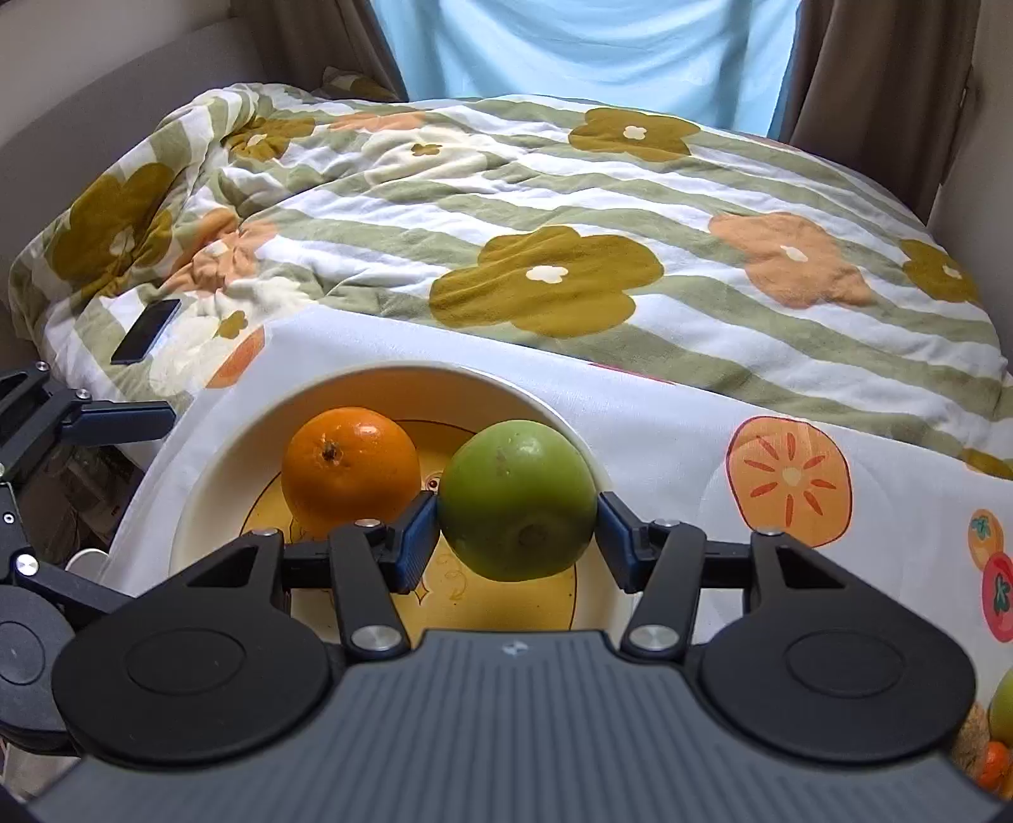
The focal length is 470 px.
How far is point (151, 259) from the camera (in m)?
0.635
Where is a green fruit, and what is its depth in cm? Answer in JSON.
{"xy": [518, 498], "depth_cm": 12.2}
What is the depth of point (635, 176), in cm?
77.5
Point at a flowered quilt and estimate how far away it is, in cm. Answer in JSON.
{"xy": [659, 247], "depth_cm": 63.3}
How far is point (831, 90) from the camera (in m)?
0.826
